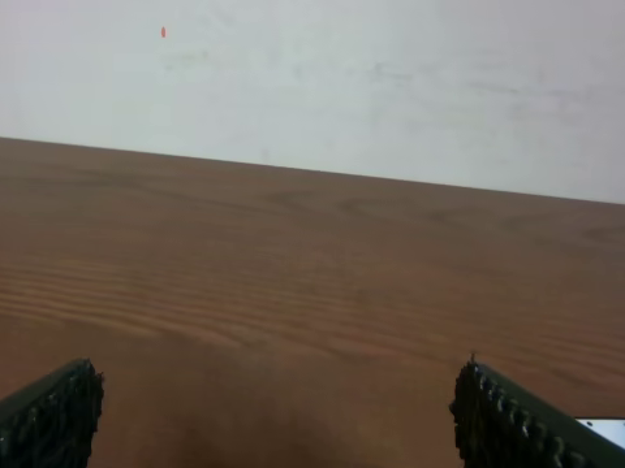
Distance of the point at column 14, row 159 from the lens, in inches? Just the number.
21.2
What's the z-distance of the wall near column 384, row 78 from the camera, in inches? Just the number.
22.3
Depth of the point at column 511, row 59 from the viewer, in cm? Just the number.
55.1
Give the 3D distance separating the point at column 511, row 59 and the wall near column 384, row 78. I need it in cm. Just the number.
15.7
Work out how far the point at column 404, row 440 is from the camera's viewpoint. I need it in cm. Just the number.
27.0
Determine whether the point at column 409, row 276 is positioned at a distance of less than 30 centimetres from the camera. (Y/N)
N
